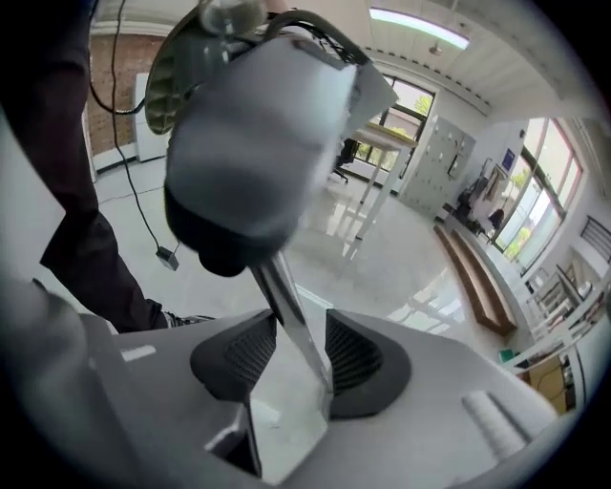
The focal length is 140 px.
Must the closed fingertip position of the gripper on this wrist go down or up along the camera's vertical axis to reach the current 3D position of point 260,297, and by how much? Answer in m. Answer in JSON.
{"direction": "down", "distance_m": 0.170}

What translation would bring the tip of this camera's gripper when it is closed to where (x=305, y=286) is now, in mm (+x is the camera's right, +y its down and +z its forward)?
(10, 146, 534)

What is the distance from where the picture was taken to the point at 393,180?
2.451ft

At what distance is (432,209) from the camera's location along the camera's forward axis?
222.2cm

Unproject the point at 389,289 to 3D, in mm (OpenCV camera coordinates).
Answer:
(483, 271, 733)

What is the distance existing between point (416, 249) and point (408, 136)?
280.2 cm

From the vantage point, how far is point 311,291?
62.6cm

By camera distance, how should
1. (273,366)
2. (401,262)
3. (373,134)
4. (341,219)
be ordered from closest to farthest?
(273,366), (373,134), (401,262), (341,219)

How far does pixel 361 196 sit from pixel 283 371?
2.125m

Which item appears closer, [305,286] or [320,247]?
[305,286]

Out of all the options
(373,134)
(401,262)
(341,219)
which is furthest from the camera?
(341,219)

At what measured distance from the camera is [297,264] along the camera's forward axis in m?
0.731

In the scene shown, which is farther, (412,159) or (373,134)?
(412,159)

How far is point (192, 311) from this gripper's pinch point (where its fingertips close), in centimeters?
55.5

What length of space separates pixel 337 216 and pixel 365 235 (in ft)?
0.979

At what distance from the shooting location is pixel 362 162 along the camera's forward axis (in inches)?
111.51

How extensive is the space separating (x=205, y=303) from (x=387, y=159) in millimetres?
3764

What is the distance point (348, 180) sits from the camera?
2.607m

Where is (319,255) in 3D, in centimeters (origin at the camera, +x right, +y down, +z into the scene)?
(8.6, 7.5, 81.7)

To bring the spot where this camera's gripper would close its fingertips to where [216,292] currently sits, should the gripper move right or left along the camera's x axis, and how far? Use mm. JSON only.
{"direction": "left", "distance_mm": 346}

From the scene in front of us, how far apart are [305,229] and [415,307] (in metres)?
0.840

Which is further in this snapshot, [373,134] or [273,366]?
[373,134]

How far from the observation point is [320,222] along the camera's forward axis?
1.102m

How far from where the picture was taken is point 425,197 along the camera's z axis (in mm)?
2203

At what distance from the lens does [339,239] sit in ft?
3.249

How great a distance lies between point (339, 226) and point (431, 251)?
3.689 feet

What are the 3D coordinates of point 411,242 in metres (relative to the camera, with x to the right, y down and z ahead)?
(1.097, -0.002, 1.273)
